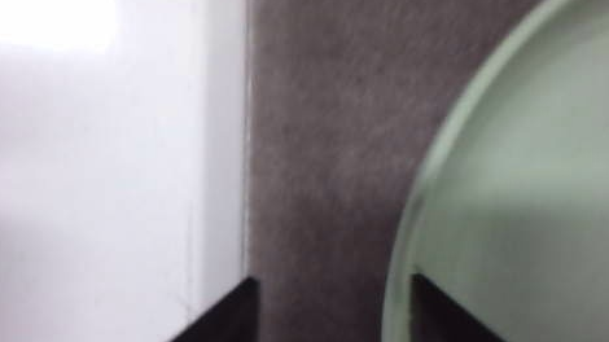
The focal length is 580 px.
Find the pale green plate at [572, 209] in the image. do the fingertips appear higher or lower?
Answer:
lower
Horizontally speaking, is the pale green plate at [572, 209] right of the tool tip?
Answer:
yes
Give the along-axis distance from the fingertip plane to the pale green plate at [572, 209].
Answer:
3.0 in
